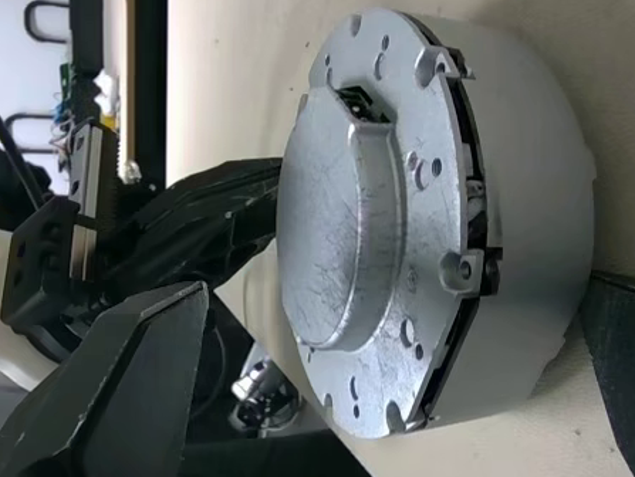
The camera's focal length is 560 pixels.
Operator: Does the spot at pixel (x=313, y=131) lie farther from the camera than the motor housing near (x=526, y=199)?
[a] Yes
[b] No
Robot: a
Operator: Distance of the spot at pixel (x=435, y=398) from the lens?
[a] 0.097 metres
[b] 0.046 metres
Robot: a
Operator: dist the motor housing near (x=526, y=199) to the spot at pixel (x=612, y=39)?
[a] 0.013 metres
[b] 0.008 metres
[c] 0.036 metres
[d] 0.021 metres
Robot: c
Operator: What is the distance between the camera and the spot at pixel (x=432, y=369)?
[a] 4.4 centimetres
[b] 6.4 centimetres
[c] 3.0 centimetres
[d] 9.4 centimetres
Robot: d
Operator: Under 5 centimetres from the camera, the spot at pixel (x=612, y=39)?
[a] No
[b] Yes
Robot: a
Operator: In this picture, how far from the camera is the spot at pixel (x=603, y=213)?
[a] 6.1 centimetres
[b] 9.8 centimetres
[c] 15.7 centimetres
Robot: b
